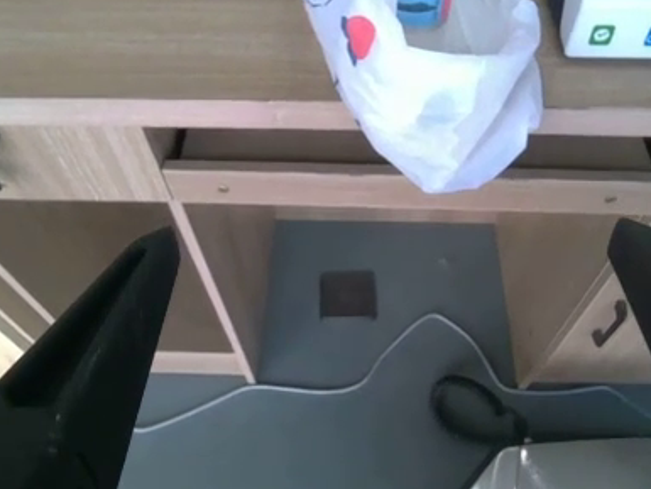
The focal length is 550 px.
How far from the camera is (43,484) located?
0.074 meters

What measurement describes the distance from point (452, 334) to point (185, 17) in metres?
0.780

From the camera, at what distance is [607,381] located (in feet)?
3.168

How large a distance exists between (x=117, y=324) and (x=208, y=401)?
98.7 centimetres

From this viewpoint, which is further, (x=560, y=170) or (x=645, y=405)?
(x=645, y=405)

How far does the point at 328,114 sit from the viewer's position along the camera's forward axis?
1.464 ft

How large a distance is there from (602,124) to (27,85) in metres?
0.463

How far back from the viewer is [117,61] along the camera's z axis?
0.473 metres

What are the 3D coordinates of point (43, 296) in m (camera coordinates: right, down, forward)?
(-0.414, 0.078, 0.819)

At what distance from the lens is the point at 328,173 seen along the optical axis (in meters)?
0.531

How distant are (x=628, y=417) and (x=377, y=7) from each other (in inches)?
37.74

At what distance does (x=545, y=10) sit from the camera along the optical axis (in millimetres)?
493

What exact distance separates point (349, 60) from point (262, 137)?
0.710 feet

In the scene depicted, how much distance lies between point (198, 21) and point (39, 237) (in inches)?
18.35

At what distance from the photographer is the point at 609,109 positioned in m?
0.428

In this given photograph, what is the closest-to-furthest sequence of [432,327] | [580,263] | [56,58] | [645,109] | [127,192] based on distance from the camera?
[645,109], [56,58], [127,192], [580,263], [432,327]

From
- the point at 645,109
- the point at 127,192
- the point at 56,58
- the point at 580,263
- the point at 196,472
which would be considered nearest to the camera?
the point at 645,109

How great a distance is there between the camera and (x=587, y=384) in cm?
102.2

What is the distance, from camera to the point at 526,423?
0.986 m

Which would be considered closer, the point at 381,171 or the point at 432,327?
the point at 381,171

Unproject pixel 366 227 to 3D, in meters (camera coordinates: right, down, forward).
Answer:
(0.089, -0.036, 1.213)

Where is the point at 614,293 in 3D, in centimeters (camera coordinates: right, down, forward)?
(36.8, 6.3, 69.3)

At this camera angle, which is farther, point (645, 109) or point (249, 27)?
point (249, 27)
